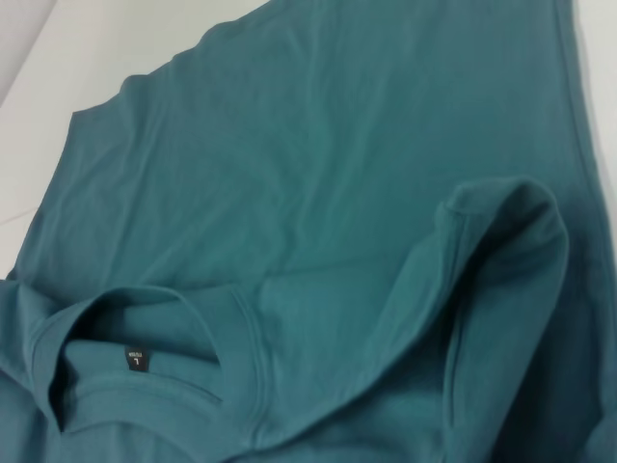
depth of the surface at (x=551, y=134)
27.4 centimeters
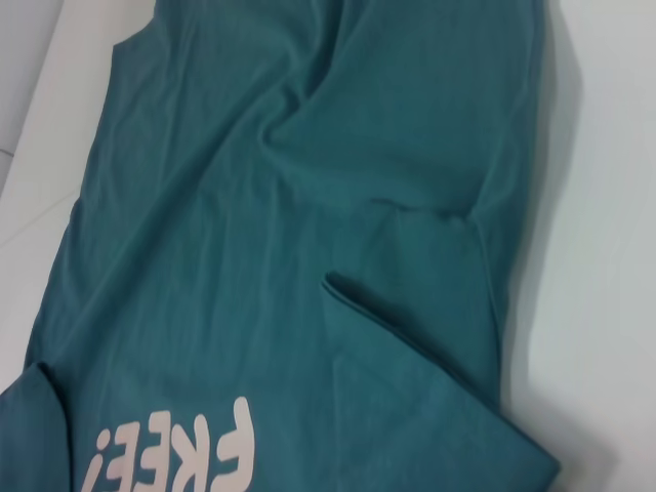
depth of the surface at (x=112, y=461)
39.9 centimeters
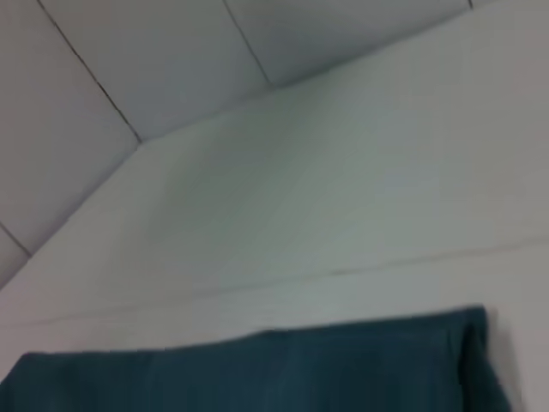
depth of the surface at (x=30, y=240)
104.3 centimeters
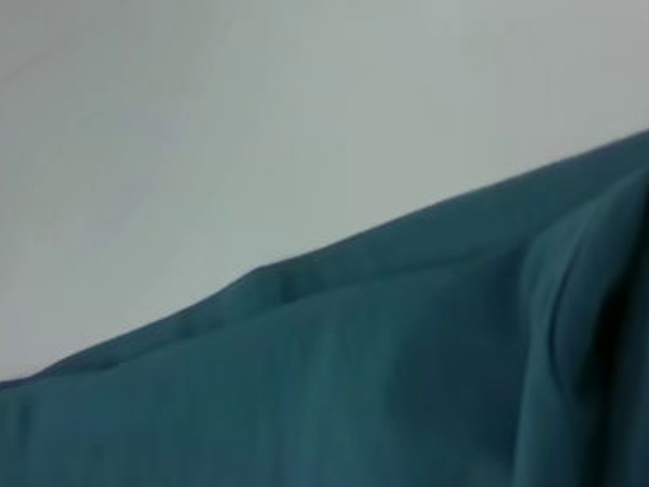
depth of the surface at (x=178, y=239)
42.6 centimeters
